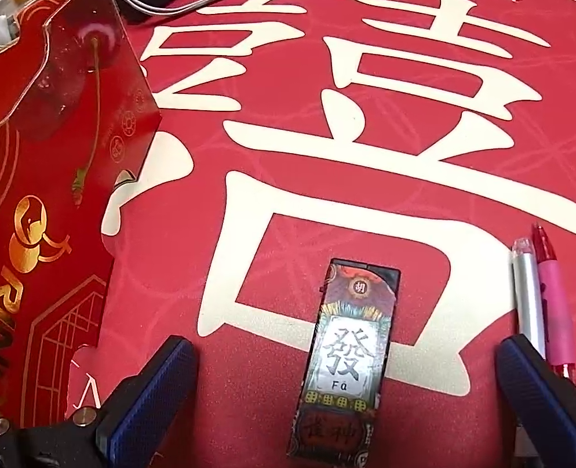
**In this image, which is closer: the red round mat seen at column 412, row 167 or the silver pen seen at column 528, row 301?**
silver pen

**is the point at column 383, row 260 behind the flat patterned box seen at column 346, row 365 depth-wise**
yes

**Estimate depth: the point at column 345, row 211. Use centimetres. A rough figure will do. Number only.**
14

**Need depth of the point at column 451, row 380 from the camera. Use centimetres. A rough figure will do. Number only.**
10

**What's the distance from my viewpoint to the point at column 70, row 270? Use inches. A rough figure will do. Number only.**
4

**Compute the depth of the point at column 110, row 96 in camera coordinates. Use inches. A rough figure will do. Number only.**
5

